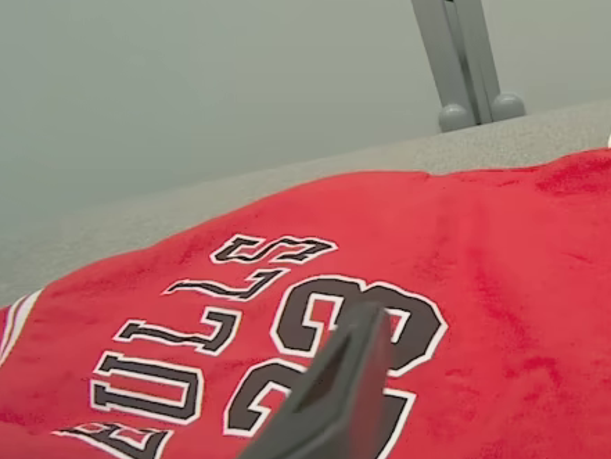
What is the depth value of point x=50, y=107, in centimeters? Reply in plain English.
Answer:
Relative to the camera, point x=50, y=107 sits at a depth of 98.2 centimeters.
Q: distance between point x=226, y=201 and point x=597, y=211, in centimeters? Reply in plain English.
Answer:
distance from point x=226, y=201 to point x=597, y=211 is roughly 27.6 centimeters
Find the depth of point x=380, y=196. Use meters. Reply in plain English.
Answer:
The camera is separated from point x=380, y=196 by 0.390 meters.
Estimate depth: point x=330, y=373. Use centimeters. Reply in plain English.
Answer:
Point x=330, y=373 has a depth from the camera of 9.4 centimeters.
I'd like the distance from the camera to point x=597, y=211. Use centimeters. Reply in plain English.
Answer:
Along the camera's viewing axis, point x=597, y=211 is 32.1 centimeters out.
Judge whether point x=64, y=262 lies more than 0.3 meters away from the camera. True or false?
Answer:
true
